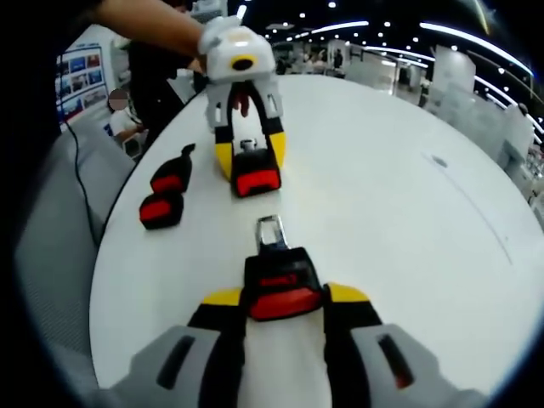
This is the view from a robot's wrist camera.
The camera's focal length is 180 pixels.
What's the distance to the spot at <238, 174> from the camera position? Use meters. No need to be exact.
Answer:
The estimated depth of the spot at <238, 174> from the camera is 0.18 m.
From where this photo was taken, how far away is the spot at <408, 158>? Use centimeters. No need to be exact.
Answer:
The spot at <408, 158> sits 25 cm from the camera.
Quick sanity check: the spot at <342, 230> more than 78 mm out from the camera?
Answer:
yes
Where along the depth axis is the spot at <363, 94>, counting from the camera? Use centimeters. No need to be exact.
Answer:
In camera coordinates, the spot at <363, 94> has a depth of 61 cm.
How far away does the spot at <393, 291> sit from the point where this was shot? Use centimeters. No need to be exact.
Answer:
The range from the camera to the spot at <393, 291> is 11 cm.
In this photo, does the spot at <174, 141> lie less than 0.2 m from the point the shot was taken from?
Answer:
no
